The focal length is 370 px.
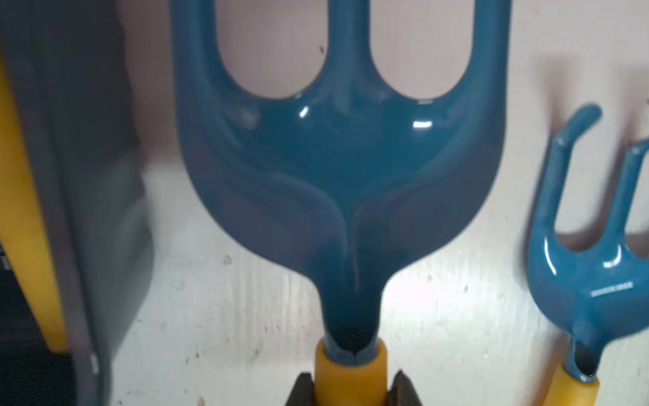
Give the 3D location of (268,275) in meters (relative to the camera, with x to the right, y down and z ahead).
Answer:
(-0.022, 0.028, 0.155)

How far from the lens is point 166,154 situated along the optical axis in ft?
0.453

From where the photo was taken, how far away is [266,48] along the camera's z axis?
12.8 cm

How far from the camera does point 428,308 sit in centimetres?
16.4

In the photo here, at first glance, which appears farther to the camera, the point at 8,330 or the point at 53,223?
the point at 8,330

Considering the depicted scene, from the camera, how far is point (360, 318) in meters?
0.088

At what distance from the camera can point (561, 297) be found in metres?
0.157

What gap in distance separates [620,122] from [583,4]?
1.87 inches

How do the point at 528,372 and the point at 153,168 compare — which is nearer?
the point at 153,168

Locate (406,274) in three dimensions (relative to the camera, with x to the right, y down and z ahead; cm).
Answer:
(3.6, 2.9, 15.8)

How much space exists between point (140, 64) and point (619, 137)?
0.606ft

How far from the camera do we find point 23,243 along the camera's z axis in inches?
4.78

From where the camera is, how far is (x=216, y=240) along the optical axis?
14.9 centimetres

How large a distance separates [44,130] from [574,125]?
0.547 ft

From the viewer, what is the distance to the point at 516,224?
15.3 cm

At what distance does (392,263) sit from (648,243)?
151 mm

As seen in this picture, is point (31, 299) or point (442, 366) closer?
point (31, 299)

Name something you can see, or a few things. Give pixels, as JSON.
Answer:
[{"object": "box", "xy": [64, 91]}]
